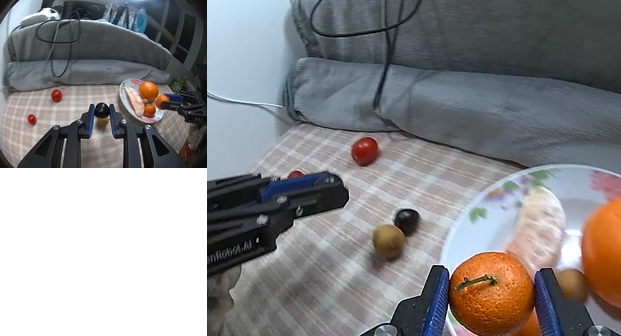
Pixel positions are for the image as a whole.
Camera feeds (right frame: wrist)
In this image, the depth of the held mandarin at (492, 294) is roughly 102 mm.
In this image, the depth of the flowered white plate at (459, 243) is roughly 209 mm.
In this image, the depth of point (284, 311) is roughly 244 mm.
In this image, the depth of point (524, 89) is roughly 258 mm.
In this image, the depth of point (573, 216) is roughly 211 mm.
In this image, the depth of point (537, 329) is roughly 138 mm.
